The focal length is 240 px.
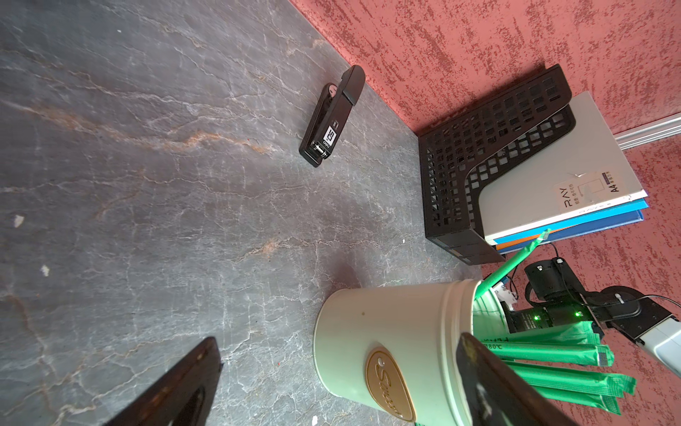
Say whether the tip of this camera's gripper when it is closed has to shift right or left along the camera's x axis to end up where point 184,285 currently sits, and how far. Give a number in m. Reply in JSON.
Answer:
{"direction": "left", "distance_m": 0.116}

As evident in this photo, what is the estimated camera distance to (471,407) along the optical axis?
0.09m

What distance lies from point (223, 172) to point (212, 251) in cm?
6.9

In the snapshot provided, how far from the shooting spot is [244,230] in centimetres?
22.5

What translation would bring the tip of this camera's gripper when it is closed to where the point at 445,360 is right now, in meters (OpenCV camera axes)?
(0.072, 0.043, 0.065)

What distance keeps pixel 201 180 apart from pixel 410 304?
204mm

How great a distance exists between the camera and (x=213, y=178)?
0.22m

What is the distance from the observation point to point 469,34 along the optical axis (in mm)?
418

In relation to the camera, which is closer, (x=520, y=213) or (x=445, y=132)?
(x=520, y=213)

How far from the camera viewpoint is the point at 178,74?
0.21 m

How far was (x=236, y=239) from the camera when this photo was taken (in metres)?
0.22

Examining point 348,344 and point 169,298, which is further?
point 348,344

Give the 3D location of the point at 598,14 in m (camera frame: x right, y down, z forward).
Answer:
(0.417, -0.294, 0.381)

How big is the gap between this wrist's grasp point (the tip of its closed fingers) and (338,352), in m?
0.15

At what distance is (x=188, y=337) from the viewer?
0.17 meters

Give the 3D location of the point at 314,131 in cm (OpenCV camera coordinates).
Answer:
(-3.1, -9.7, 31.1)

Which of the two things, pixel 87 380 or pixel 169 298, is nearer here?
pixel 87 380

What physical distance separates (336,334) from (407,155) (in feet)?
1.35

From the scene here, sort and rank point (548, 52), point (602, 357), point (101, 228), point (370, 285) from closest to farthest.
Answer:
point (101, 228), point (602, 357), point (370, 285), point (548, 52)

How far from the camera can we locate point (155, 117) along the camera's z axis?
7.62 inches

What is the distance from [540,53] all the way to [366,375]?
583 mm

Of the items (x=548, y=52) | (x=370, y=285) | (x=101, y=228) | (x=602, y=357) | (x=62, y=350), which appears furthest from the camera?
(x=548, y=52)

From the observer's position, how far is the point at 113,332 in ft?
0.49

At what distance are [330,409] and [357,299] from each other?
0.11 m

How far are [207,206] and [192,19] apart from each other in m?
0.18

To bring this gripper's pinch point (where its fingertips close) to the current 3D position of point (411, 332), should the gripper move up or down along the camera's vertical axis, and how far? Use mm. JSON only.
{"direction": "down", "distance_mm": 36}

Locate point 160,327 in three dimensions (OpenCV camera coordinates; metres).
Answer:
(-0.123, 0.075, 0.165)
